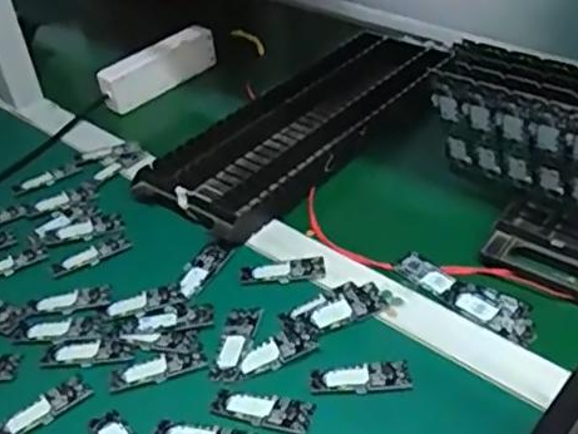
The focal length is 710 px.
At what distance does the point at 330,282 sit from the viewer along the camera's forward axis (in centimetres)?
61.3

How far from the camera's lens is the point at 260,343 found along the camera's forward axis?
1.846 feet

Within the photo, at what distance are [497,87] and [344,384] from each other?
25.7 cm

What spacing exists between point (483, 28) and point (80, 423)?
3.371 feet

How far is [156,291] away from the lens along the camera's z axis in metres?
0.618

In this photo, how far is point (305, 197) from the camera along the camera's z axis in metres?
0.722

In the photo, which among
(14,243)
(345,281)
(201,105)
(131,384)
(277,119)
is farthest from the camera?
(201,105)

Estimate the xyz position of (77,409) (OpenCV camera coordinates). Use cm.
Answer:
(-15.7, 14.3, 52.9)

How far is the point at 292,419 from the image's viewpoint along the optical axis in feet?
1.652

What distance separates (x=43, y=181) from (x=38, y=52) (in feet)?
1.544

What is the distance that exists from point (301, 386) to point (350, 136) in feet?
1.077

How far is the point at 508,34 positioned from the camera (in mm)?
1261

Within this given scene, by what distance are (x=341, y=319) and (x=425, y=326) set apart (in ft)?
0.221

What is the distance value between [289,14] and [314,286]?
0.658m

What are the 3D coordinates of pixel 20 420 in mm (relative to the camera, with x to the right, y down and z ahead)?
(-198, 150, 526)

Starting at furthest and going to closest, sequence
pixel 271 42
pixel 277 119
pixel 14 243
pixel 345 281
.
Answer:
pixel 271 42 → pixel 277 119 → pixel 14 243 → pixel 345 281

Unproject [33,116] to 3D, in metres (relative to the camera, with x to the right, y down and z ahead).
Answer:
(-0.325, -0.128, 0.909)

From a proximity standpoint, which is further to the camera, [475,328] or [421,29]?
[421,29]

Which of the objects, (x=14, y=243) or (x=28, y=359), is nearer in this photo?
(x=28, y=359)

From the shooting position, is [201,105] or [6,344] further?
[201,105]

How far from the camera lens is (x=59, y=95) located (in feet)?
4.283

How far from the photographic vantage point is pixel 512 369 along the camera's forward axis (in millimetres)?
529

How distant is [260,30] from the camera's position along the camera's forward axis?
114.6 centimetres
